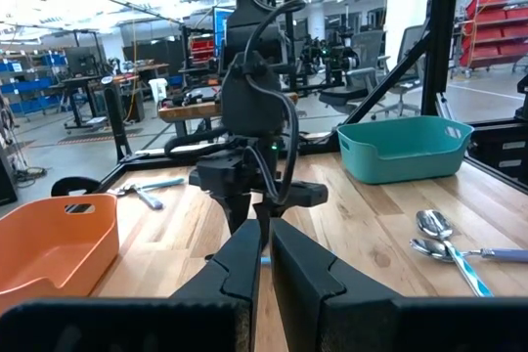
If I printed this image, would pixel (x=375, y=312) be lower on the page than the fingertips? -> yes
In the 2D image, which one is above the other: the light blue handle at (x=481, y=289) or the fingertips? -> the fingertips
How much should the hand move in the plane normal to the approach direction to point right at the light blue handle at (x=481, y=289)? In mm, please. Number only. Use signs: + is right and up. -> (219, -144)
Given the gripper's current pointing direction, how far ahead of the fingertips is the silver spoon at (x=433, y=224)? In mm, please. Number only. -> 255
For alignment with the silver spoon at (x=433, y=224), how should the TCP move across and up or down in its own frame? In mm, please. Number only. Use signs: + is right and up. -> (233, -133)
